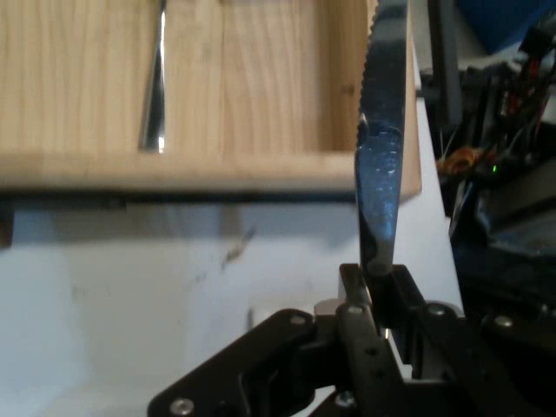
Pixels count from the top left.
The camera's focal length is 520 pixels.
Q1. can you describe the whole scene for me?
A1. a black gripper is holding a shiny metal knife with a serrated edge, pointing up over the side of a light wooden tray. another metal utensil lies in the tray, with only part of it in view. the tray is on a white surface, and there's some dark clutter with cables off to the right.

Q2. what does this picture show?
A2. a black gripper holding a metal knife by a wooden tray on a white surface.

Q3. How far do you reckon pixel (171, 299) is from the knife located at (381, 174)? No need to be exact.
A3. 279 mm.

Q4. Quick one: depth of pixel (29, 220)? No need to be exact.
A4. 411 mm.

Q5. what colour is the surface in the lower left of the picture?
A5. white, with a few dark marks

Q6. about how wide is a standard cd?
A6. a standard cd is about 12 centimetres across.

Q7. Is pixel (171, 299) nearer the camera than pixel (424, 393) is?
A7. No.

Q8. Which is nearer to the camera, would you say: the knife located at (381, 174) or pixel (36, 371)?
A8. The knife located at (381, 174).

